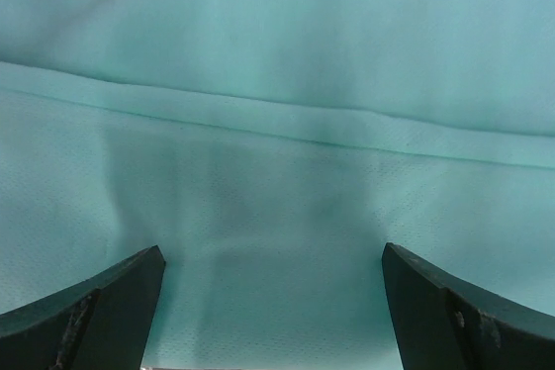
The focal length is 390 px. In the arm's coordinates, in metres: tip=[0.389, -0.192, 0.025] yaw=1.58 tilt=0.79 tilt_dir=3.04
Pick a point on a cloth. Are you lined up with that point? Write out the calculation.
Cloth: pixel (270, 217)
Where the gripper would land if it went straight down: (271, 256)
Gap right in the image ~ 0.000 m
Gap up in the image ~ 0.015 m
Image right, in the arm's axes = (cos(yaw), sin(yaw)) = (cos(1.58), sin(1.58)) = (-0.009, 1.000)
Image up, in the arm's axes = (-sin(yaw), cos(yaw)) = (-1.000, -0.009)
Move = gap right * image right + gap up * image up = 0.000 * (-0.009, 1.000) + 0.015 * (-1.000, -0.009) = (-0.015, 0.000) m
New position = tip + move = (0.389, -0.192) + (-0.015, 0.000) = (0.374, -0.192) m
Length of the move = sqrt((-0.015)**2 + 0.000**2) = 0.015 m
Lined up (within 0.02 m)? 0.015 < 0.02, so yes
